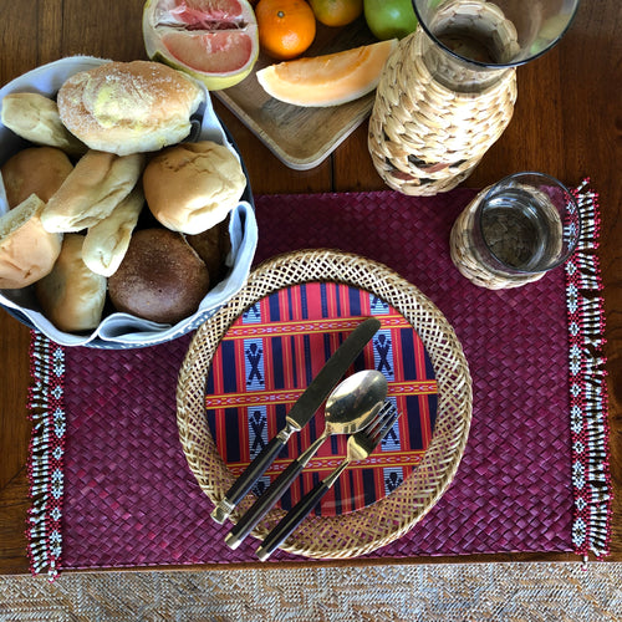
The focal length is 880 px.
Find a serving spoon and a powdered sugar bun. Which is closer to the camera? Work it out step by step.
Serving spoon: pixel (337, 421), depth ≈ 74.3 cm
Powdered sugar bun: pixel (129, 106), depth ≈ 63.3 cm
Comparison: 63.3 < 74.3
Answer: powdered sugar bun
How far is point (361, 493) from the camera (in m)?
0.74
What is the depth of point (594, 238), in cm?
78.6
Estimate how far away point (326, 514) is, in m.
0.74
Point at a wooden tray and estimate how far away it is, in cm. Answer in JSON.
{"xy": [297, 121], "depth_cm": 79.9}
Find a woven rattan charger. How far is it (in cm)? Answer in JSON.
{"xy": [445, 426], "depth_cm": 74.9}
